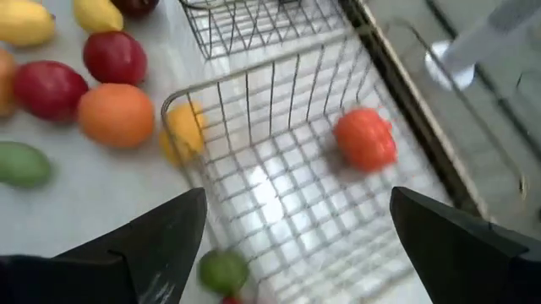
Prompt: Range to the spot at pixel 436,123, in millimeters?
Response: approx. 403mm

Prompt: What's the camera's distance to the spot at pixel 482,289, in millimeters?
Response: approx. 66mm

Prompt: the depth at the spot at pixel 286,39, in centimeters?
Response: approx. 42.3cm

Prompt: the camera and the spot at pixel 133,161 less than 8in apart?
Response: no

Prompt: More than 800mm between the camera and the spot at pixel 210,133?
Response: no

